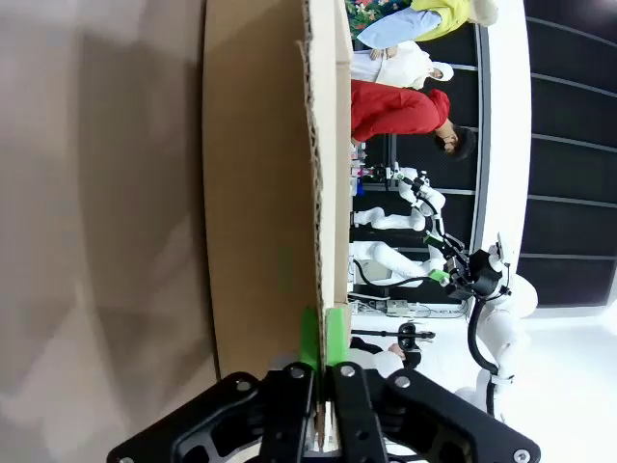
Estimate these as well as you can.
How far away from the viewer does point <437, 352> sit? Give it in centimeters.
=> ~430.3cm.
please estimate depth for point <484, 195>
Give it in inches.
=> ~167.2in.
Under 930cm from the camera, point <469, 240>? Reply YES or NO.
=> YES.
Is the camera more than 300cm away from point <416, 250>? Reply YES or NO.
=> YES.
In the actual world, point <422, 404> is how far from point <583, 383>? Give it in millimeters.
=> ~5229mm.
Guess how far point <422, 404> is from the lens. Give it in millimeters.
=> ~94mm.
